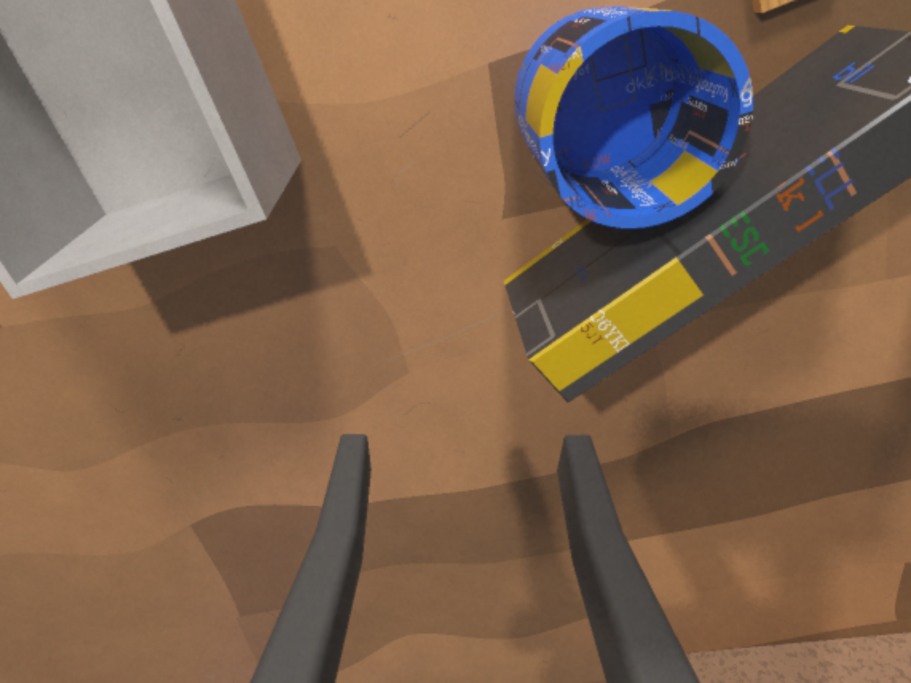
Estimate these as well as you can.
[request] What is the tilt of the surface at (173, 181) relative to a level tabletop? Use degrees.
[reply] 1°.
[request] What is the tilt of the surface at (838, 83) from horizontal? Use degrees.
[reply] 90°.
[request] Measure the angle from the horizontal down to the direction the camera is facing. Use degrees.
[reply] 59°.
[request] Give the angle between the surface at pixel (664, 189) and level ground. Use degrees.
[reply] 90°.
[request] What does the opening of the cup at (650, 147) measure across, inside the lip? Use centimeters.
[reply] 5 centimeters.
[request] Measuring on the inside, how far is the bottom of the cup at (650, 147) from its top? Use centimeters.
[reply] 4 centimeters.
